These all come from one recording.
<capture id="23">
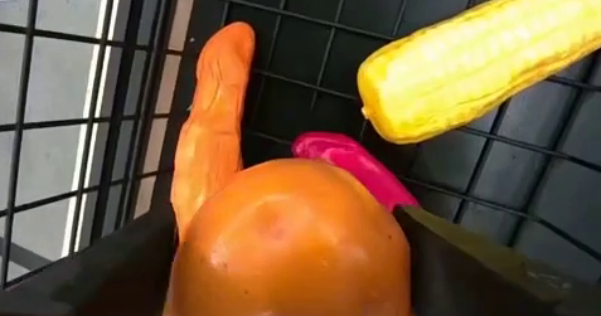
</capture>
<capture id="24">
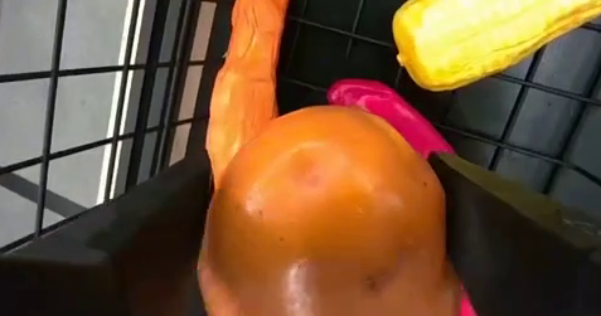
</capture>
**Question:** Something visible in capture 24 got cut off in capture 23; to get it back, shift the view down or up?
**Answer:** down

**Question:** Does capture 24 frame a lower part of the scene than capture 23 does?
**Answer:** yes

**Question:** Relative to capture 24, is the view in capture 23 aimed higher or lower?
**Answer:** higher

